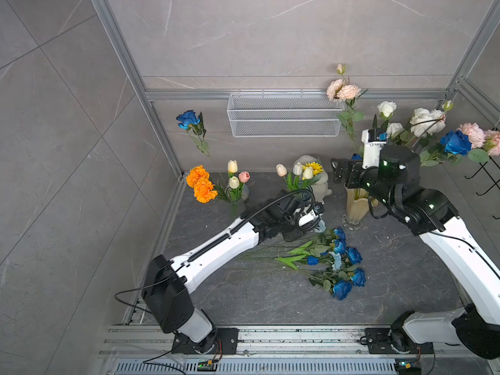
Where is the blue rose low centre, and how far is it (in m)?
(358, 278), 0.836 m
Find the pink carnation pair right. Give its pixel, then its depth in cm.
(494, 142), 66.4 cm
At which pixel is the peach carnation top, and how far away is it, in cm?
(336, 89), 82.2 cm
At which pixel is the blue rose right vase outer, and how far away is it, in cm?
(455, 142), 61.0 cm
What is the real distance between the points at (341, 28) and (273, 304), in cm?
94.8
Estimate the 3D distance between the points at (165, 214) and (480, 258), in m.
1.142
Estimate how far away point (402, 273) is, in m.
0.895
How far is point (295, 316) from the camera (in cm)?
80.3
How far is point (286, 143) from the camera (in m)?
1.135
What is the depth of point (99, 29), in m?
0.733
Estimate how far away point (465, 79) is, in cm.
87.4
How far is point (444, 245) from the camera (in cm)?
41.7
